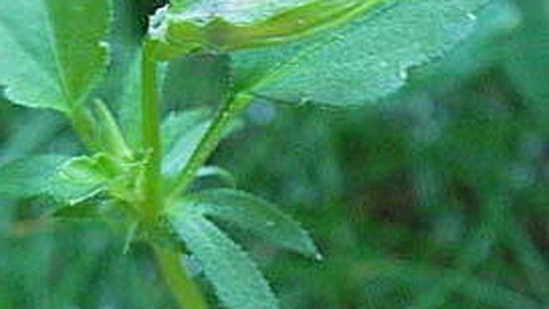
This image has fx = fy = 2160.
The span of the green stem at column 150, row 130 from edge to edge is 0.1 centimetres.
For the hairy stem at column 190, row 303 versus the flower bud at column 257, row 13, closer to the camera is the flower bud.
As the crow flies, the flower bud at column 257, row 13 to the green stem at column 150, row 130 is 1.5 centimetres.
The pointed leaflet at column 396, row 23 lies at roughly 14.3 centimetres from the camera.
